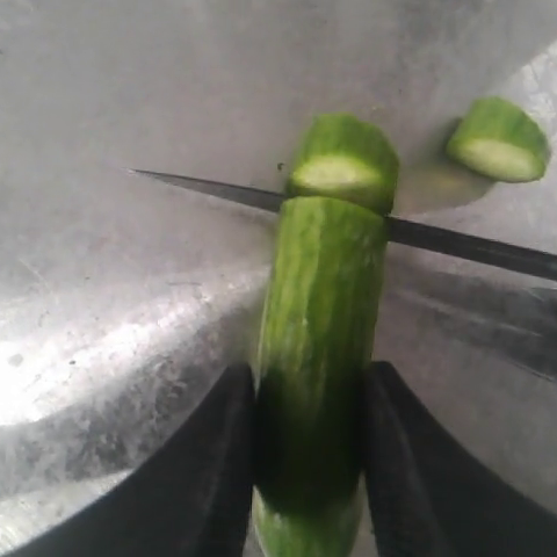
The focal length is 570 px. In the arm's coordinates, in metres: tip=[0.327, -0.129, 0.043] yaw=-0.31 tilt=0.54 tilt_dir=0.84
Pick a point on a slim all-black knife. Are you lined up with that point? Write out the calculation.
Slim all-black knife: at (465, 246)
Going straight down, the gripper lands at: (308, 405)
Offset right in the image ≈ 0.047 m
Offset up in the image ≈ 0.038 m
Image right, in the arm's axes = (cos(yaw), sin(yaw)) = (cos(-0.31), sin(-0.31)) = (0.952, -0.305)
Image up, in the arm's axes = (-sin(yaw), cos(yaw)) = (0.305, 0.952)
Move = offset right × image right + offset up × image up = 0.047 × (0.952, -0.305) + 0.038 × (0.305, 0.952) = (0.056, 0.022) m
Target = tip + move = (0.327, -0.129) + (0.056, 0.022) = (0.383, -0.107) m
Distance to move = √(0.056² + 0.022²) = 0.060 m
Lined up (within 0.02 m)? 0.060 ≥ 0.02, so no
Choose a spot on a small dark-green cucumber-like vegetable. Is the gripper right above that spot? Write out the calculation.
Small dark-green cucumber-like vegetable: at (320, 349)
Going straight down, the gripper lands at: (308, 405)
Offset right in the image ≈ -0.002 m
Offset up in the image ≈ 0.012 m
Image right, in the arm's axes = (cos(yaw), sin(yaw)) = (cos(-0.31), sin(-0.31)) = (0.952, -0.305)
Image up, in the arm's axes = (-sin(yaw), cos(yaw)) = (0.305, 0.952)
Move = offset right × image right + offset up × image up = -0.002 × (0.952, -0.305) + 0.012 × (0.305, 0.952) = (0.002, 0.012) m
Target = tip + move = (0.327, -0.129) + (0.002, 0.012) = (0.329, -0.117) m
Distance to move = √(0.002² + 0.012²) = 0.012 m
Lined up (within 0.02 m)? 0.012 < 0.02, so yes
